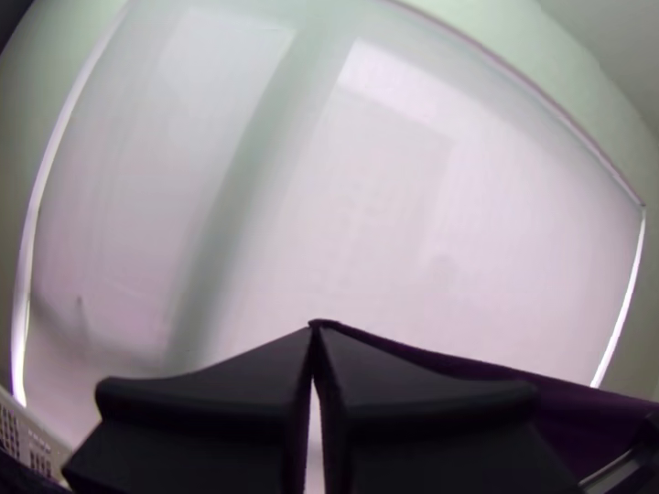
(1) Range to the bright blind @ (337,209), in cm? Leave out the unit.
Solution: 64.7
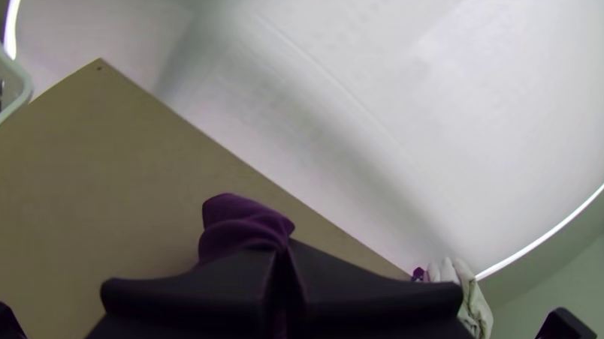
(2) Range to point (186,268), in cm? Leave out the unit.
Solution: 27.1
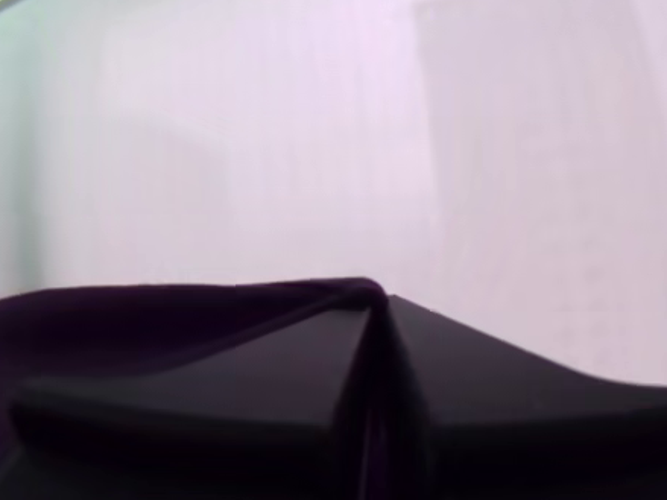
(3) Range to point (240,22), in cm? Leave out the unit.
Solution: 73.7
